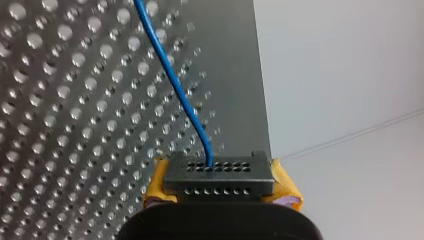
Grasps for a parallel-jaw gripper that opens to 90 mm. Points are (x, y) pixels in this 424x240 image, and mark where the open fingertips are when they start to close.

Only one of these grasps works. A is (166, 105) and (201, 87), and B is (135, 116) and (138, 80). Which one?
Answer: A

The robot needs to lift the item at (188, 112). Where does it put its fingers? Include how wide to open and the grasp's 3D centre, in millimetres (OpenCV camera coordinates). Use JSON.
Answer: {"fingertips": [[162, 109], [203, 82]], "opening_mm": 28, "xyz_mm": [-17, -18, 170]}

